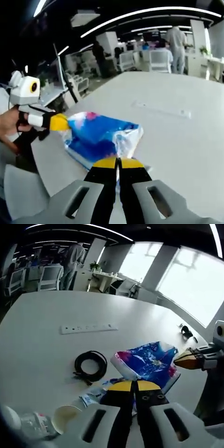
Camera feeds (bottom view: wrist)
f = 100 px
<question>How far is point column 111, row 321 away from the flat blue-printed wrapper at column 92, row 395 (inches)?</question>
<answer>Around 16.8 inches.</answer>
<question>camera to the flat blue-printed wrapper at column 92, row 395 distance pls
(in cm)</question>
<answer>Roughly 23.0 centimetres from the viewpoint.</answer>
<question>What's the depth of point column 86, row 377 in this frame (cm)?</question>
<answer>Approximately 27.0 centimetres.</answer>
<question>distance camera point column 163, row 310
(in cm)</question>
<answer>Maybe 133.8 centimetres.</answer>
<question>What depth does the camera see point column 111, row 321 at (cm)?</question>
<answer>I'd estimate 57.6 centimetres.</answer>
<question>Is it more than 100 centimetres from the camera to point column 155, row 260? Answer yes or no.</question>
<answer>yes</answer>
